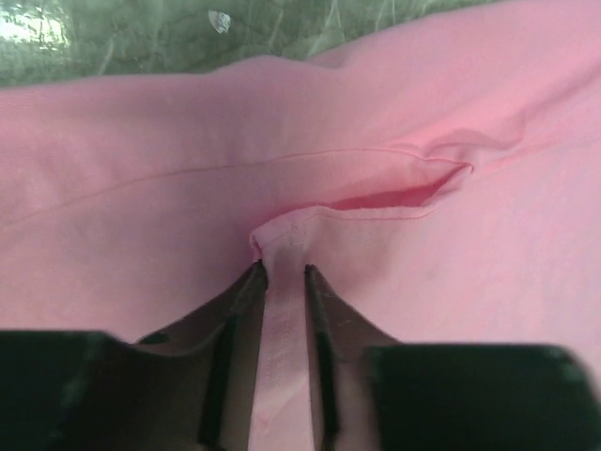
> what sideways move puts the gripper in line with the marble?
65 mm to the left to line up with the marble.
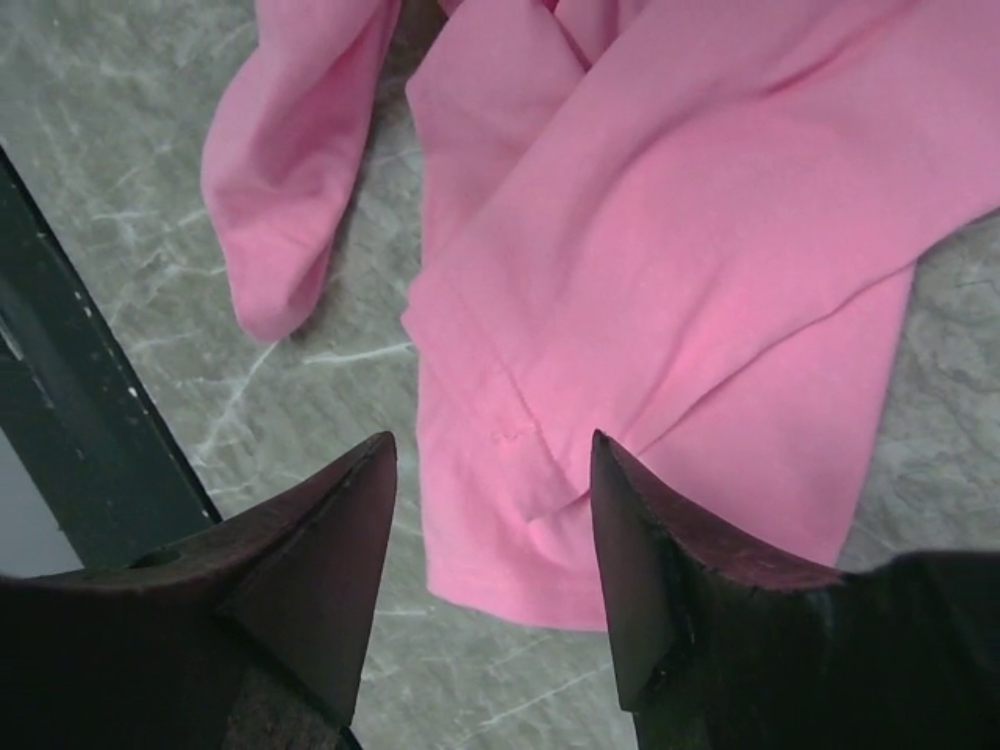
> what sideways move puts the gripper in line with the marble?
197 mm to the left to line up with the marble.
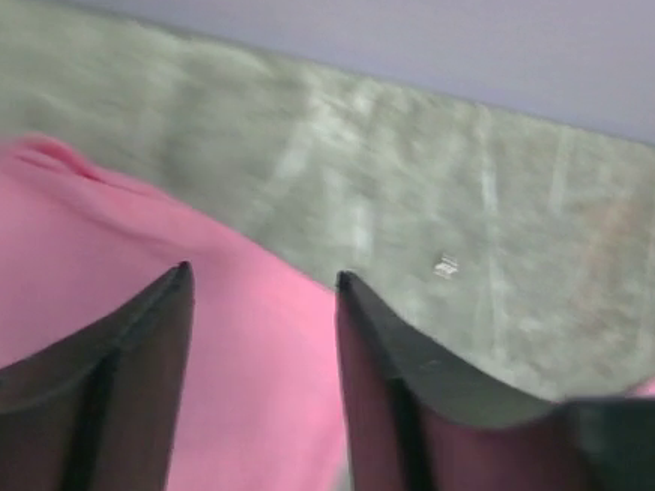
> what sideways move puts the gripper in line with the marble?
207 mm to the right to line up with the marble.
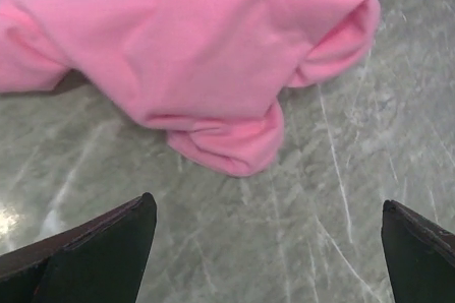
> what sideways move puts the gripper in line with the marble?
10 mm to the left to line up with the marble.
